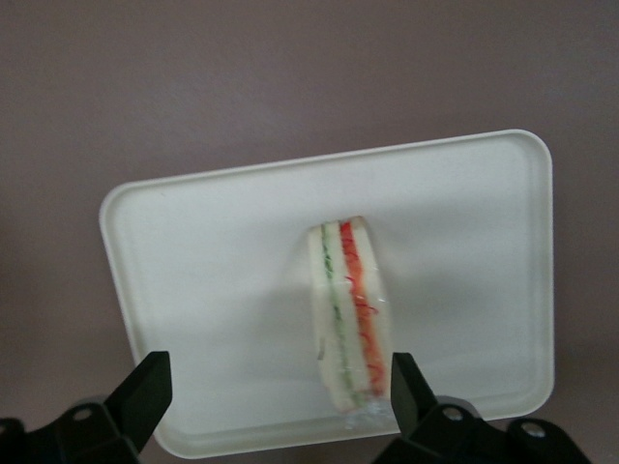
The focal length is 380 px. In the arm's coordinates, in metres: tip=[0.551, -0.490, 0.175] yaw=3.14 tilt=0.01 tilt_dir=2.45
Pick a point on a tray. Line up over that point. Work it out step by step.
Tray: at (207, 248)
Going straight down, the gripper lands at: (296, 263)
Error right in the picture ≈ -0.077 m
Error up in the picture ≈ 0.014 m
Picture right, in the arm's axes = (cos(yaw), sin(yaw)) = (cos(3.14), sin(3.14)) = (-1.000, 0.002)
Picture up, in the arm's axes = (-sin(yaw), cos(yaw)) = (-0.002, -1.000)
Move = error right · picture right + error up · picture up = -0.077 · (-1.000, 0.002) + 0.014 · (-0.002, -1.000) = (0.077, -0.014) m
Target = tip + move = (0.551, -0.490) + (0.077, -0.014) = (0.628, -0.504) m
Length of the move = √(0.077² + (-0.014)²) = 0.078 m
Lined up before moving (within 0.02 m)? 0.078 ≥ 0.02, so no
